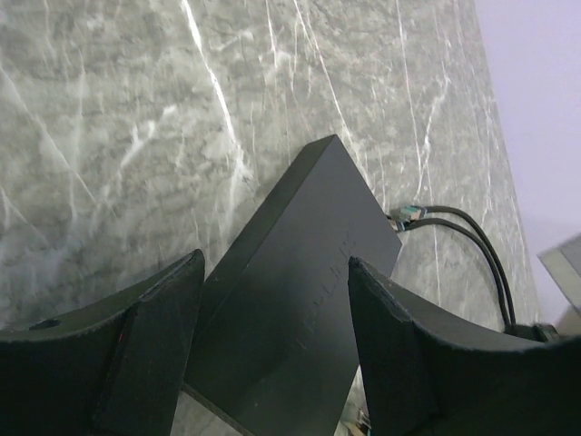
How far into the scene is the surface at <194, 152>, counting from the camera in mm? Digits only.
174
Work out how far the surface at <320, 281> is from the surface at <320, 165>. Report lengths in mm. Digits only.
64
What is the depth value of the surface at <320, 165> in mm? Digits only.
201
